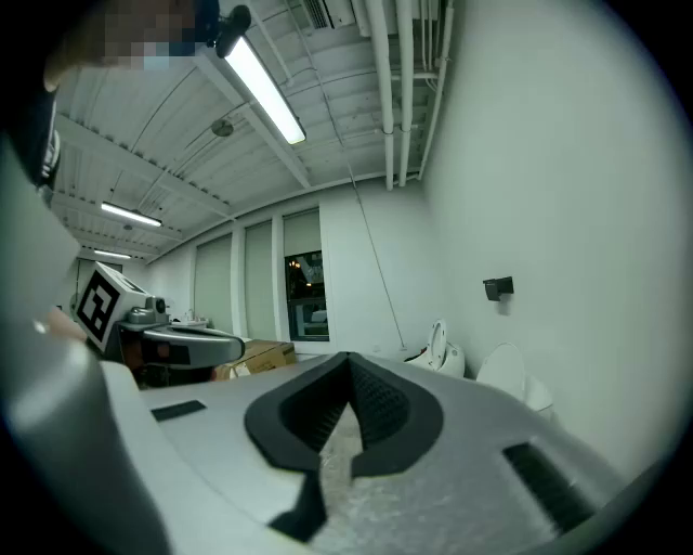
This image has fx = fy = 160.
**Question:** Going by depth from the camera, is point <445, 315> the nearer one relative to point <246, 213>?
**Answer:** yes

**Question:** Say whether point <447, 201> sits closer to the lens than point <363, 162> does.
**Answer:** yes

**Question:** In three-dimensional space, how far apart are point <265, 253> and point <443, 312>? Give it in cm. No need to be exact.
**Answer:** 288

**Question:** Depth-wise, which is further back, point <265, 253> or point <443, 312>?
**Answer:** point <265, 253>

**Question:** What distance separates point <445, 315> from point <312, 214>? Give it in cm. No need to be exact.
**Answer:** 247

